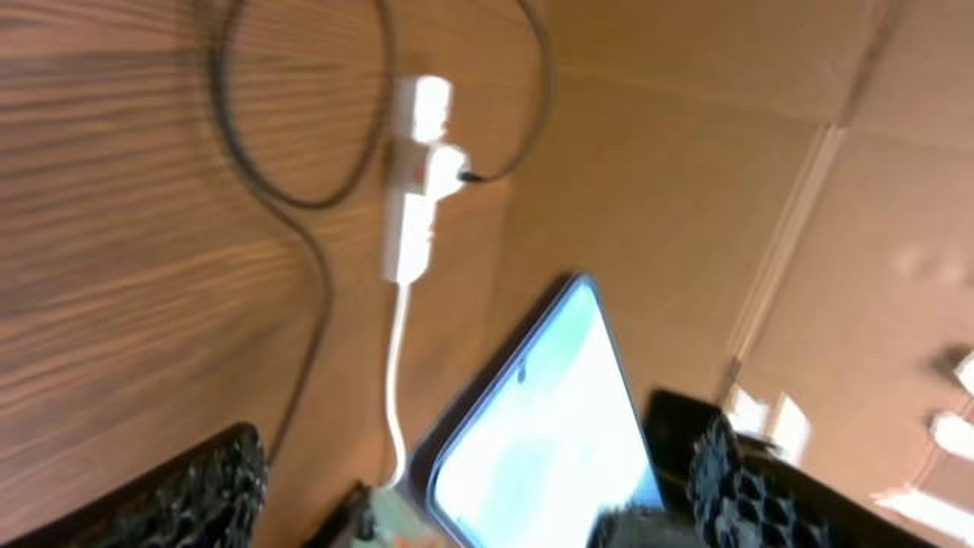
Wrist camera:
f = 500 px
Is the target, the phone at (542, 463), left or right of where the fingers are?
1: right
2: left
1
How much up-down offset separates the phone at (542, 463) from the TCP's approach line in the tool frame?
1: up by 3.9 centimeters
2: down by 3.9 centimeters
2
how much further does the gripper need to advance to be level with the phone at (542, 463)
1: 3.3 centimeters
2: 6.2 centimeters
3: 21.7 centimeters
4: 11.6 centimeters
1
